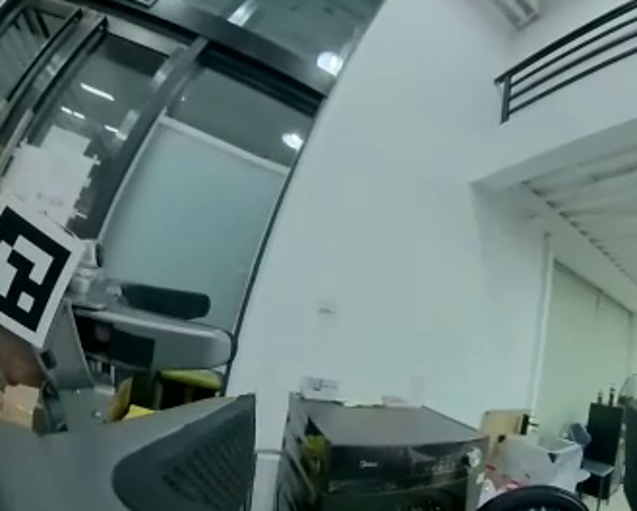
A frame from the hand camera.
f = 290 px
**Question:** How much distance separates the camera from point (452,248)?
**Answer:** 184.0 centimeters.

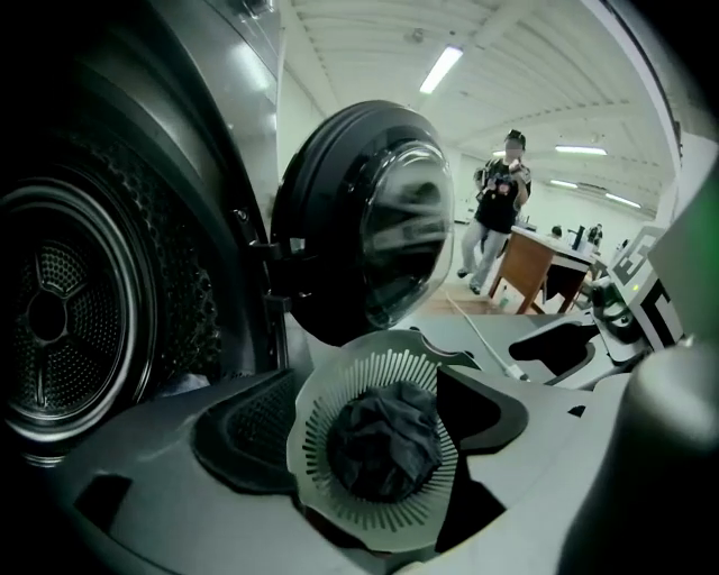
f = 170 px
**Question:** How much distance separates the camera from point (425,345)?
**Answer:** 35.0 centimeters.

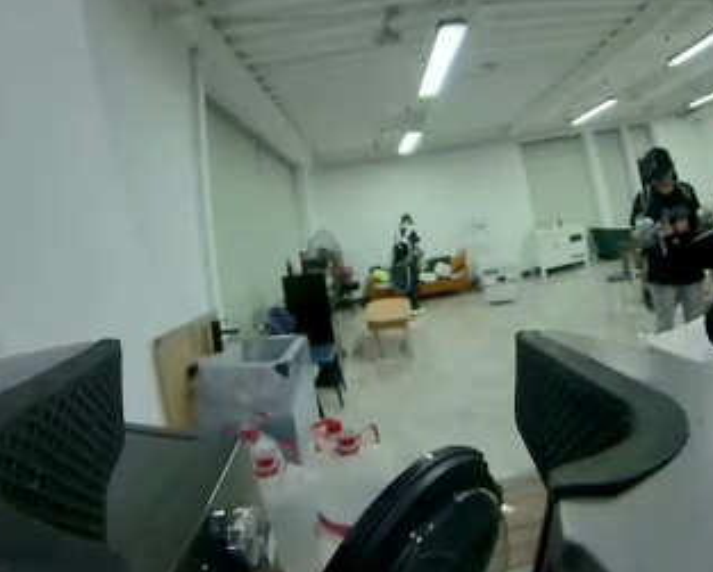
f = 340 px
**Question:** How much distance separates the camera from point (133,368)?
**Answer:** 127.3 centimeters.

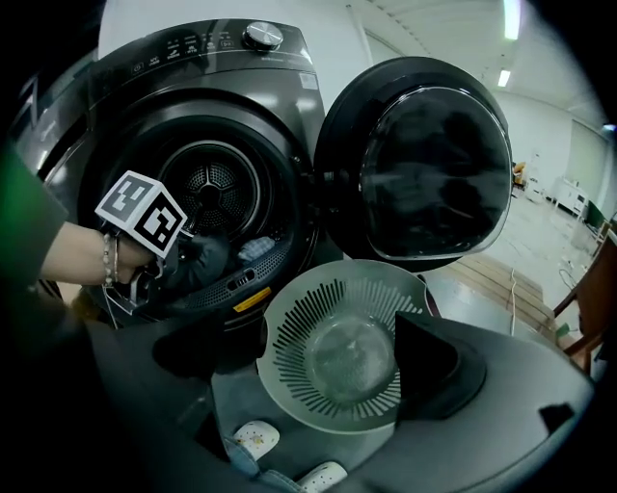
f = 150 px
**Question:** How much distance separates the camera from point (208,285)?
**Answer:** 31.0 centimeters.

